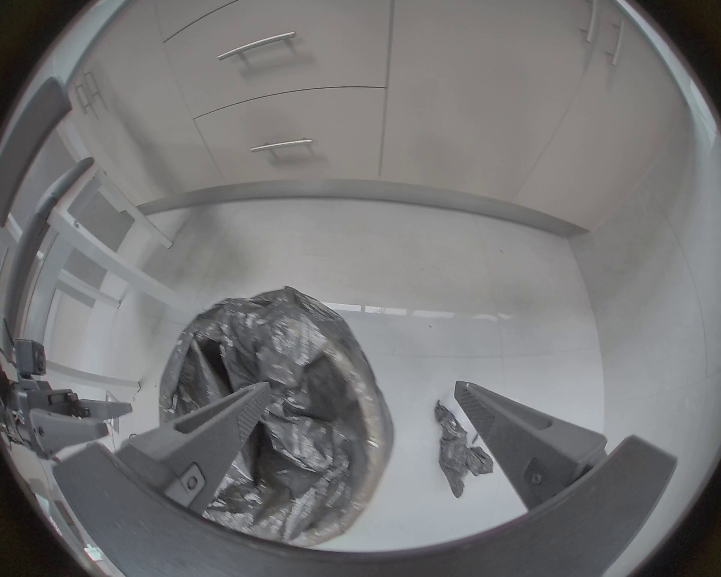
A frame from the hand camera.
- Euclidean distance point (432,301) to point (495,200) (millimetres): 388
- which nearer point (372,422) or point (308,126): point (372,422)
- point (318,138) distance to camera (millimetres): 370
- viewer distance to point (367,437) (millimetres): 130
